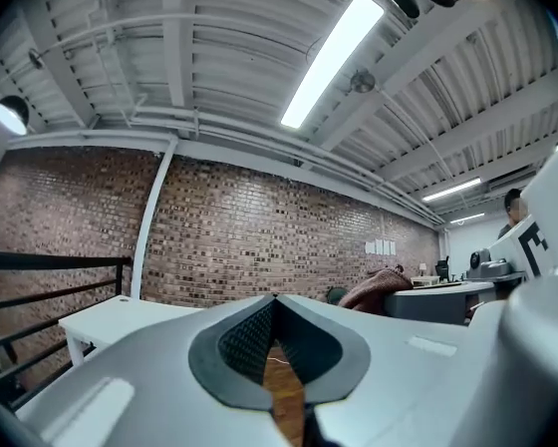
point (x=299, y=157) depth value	1.99 meters.
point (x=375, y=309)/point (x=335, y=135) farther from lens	Point (x=335, y=135).
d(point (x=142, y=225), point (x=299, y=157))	2.09 meters.
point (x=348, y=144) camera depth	2.10 meters.
